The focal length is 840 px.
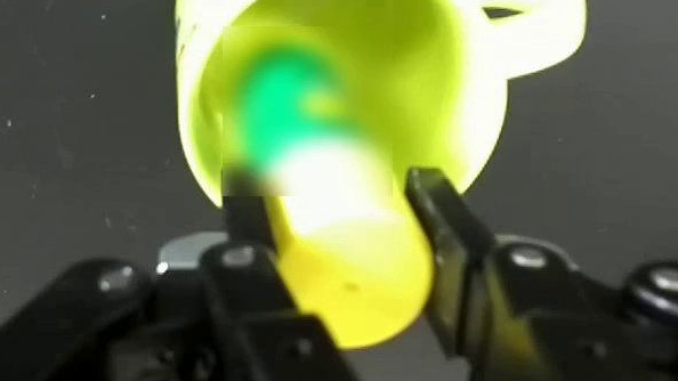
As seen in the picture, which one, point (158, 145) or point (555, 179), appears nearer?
point (158, 145)

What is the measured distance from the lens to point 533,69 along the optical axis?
24.3cm

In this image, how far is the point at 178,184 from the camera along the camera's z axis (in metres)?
0.336

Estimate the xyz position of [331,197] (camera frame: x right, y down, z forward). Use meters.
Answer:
(-0.002, 0.001, 0.158)

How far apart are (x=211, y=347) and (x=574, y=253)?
293 mm

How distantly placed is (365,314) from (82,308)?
0.211 ft

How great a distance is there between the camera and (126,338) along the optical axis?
0.112m

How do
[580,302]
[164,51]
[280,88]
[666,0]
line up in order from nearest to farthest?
[580,302] < [280,88] < [164,51] < [666,0]

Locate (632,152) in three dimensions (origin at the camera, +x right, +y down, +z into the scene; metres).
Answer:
(0.117, -0.017, 0.368)

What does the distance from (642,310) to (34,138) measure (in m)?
0.247

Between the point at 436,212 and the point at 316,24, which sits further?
the point at 316,24

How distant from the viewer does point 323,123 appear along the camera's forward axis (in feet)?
0.610

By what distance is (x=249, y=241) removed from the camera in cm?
13.6

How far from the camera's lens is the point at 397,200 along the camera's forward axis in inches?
6.49

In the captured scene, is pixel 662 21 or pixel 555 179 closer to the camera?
pixel 662 21

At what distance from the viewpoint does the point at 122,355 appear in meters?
0.112

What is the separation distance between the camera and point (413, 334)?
39.9cm

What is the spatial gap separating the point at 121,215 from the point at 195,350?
9.01 inches

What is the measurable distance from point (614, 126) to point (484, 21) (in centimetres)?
16.1

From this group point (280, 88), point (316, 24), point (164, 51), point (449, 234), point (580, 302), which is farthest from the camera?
point (164, 51)

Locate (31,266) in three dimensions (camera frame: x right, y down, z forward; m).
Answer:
(-0.130, 0.033, 0.342)

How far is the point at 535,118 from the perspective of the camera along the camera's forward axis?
35.2 cm
